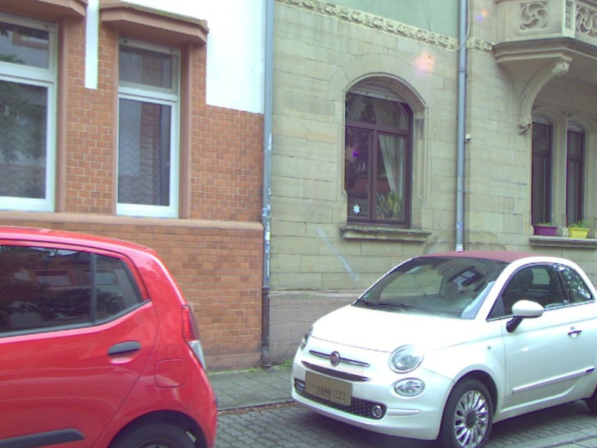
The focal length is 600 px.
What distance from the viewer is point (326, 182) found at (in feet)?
26.6

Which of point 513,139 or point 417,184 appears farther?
point 513,139

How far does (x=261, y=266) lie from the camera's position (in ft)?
24.0

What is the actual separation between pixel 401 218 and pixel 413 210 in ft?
0.81

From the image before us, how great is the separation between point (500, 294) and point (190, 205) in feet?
11.8

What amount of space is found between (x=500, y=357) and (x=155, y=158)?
233 inches

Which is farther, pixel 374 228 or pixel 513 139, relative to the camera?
pixel 513 139

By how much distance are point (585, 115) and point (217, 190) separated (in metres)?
7.50

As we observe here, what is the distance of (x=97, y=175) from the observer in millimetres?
6317

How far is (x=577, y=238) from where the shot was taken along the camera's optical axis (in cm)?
1091

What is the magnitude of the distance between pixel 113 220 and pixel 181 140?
125 cm

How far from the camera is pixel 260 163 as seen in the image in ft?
24.3

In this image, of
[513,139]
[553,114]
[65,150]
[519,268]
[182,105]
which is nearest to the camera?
[519,268]

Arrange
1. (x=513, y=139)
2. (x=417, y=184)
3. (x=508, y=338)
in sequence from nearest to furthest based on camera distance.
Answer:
(x=508, y=338), (x=417, y=184), (x=513, y=139)

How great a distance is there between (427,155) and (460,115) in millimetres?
864

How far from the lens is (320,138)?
8.06m

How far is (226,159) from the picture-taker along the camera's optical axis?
7.25 metres

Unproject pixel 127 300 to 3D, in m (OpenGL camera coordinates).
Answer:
(-0.97, -0.42, -3.32)

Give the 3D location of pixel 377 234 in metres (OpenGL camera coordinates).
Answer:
(1.11, -0.15, -8.60)

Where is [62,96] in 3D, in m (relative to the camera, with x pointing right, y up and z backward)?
(-2.47, 1.27, -6.17)

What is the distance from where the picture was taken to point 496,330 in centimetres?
476

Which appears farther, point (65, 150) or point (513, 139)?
point (513, 139)

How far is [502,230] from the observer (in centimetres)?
986
